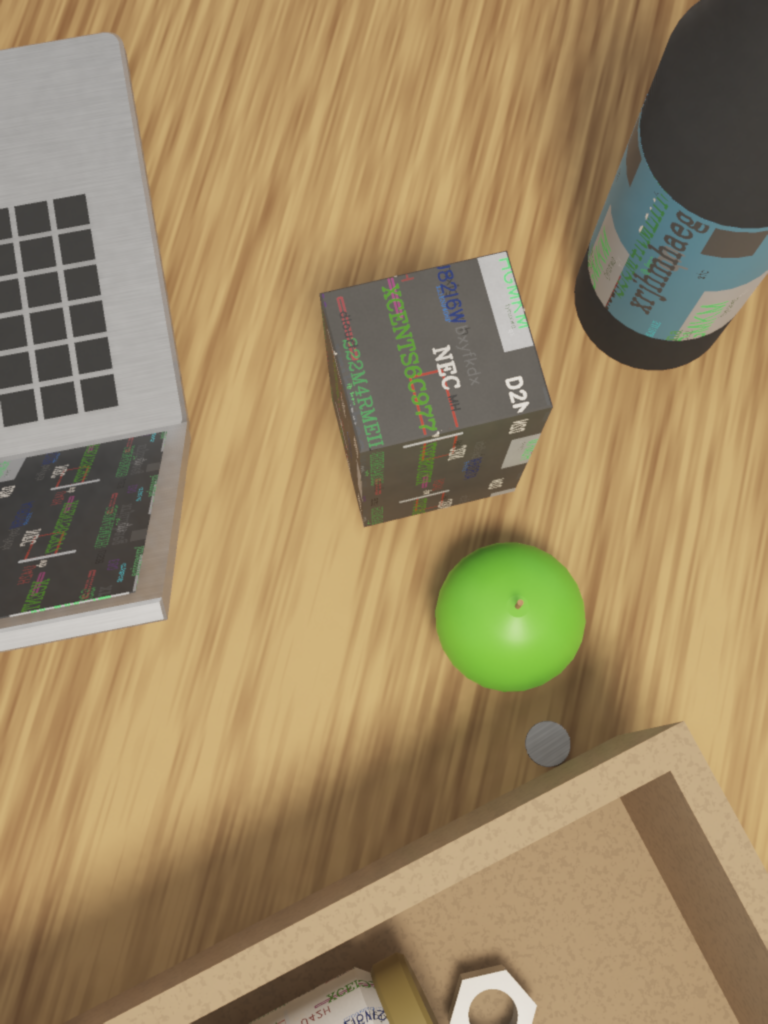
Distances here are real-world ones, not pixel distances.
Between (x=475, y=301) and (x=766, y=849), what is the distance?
0.28 meters

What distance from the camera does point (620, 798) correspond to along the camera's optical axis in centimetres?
52.5

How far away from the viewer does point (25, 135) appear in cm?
58.9

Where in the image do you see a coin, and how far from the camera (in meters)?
(547, 743), 0.532 meters

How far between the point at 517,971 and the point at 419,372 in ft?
0.86

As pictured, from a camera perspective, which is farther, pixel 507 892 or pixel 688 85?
pixel 507 892

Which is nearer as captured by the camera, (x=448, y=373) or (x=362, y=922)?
(x=362, y=922)

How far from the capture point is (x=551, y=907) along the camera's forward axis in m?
0.52

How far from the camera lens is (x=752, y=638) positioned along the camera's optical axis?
1.790ft

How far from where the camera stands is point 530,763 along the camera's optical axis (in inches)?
20.95

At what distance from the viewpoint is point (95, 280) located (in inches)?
22.45

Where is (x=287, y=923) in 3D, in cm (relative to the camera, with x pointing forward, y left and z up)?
(42.0, 3.4, -14.6)

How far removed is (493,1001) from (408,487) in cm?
22.3

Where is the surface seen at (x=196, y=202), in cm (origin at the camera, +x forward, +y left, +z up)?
(59.4, 9.4, 15.5)

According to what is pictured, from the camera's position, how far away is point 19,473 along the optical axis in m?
0.52

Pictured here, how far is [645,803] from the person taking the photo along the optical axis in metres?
0.48

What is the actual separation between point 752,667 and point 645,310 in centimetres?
17.0

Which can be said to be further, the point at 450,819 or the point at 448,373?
the point at 450,819
